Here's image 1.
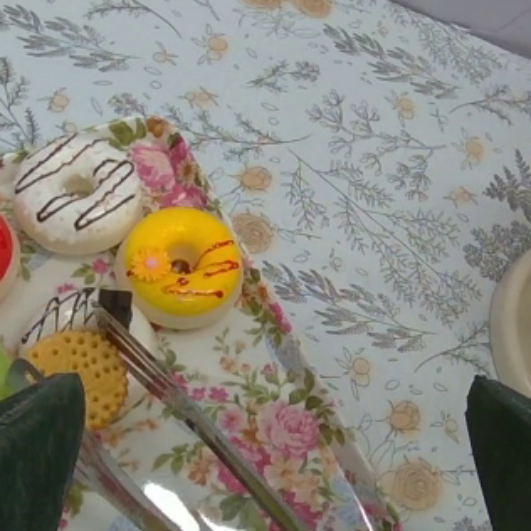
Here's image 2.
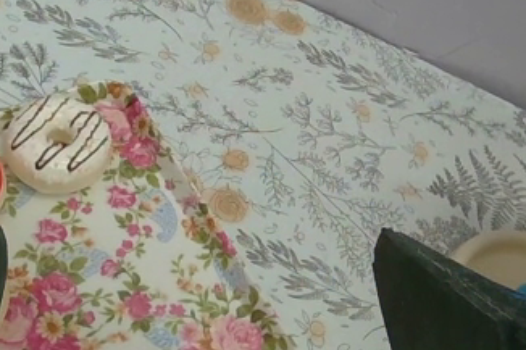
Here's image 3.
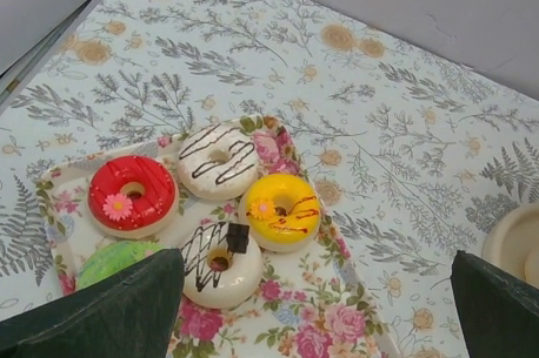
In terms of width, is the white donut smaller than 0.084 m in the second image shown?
yes
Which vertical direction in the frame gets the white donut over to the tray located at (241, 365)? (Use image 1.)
down
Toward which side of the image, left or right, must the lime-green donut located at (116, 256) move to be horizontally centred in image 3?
right
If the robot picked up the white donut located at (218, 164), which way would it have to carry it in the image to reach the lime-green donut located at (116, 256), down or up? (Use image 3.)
down
